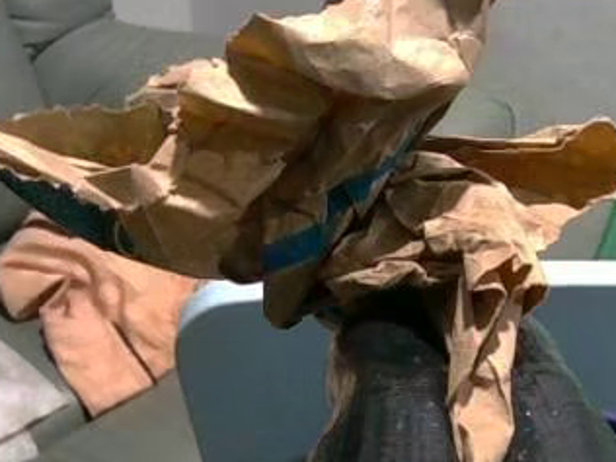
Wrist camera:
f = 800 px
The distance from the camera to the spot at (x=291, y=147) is 9 cm.
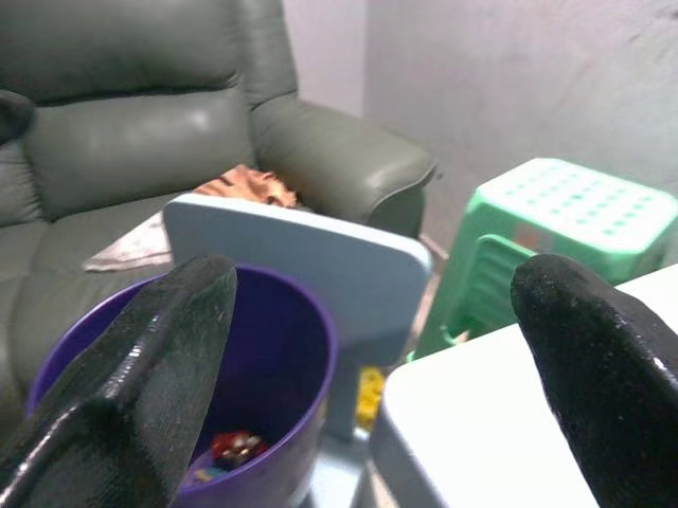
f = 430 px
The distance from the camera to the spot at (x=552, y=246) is 62 cm.
